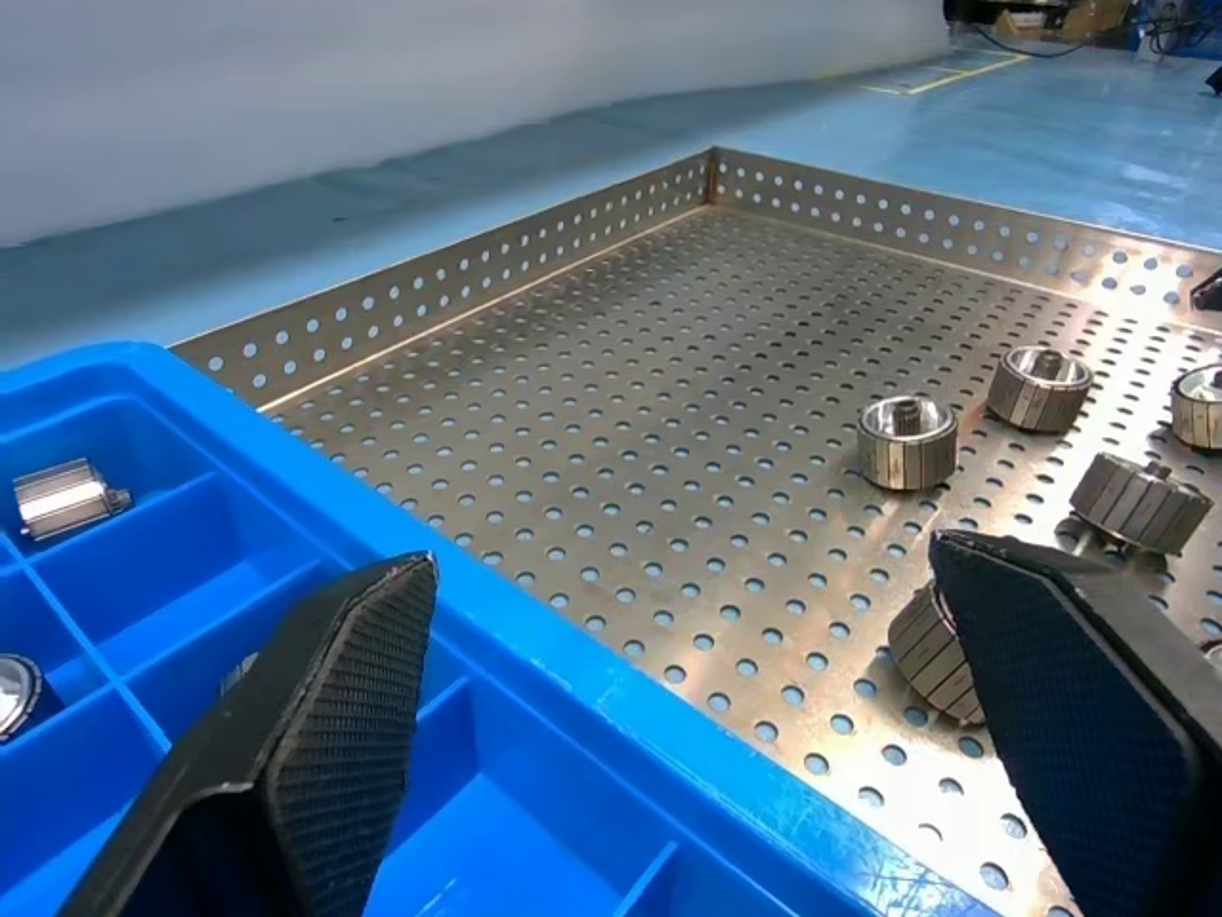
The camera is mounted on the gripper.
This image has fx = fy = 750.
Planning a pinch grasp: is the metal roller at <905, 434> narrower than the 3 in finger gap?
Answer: Yes.
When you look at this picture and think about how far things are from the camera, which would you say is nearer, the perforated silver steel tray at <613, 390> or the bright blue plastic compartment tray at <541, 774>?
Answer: The bright blue plastic compartment tray.
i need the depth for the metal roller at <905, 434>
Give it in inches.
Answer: 11.4 in.
